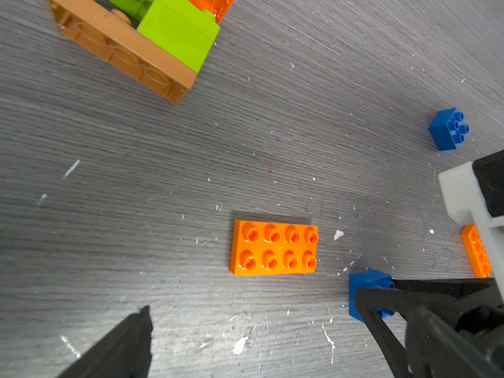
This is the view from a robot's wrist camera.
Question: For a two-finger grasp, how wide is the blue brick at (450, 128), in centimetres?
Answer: Approximately 3.8 centimetres

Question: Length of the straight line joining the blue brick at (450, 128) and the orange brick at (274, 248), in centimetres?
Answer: Approximately 23.8 centimetres

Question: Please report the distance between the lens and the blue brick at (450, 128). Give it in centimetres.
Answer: Approximately 29.6 centimetres

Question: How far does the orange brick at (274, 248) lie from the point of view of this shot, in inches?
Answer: Approximately 7.2 inches

